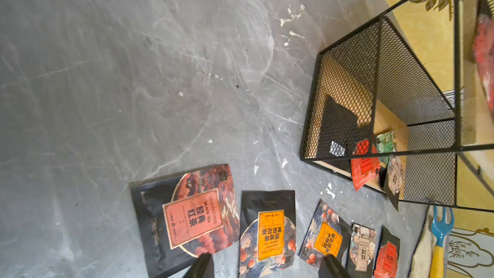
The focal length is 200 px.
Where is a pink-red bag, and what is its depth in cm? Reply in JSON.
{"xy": [193, 217], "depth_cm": 18.8}
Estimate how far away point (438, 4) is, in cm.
45.0
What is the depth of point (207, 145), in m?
0.202
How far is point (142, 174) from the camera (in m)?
0.169
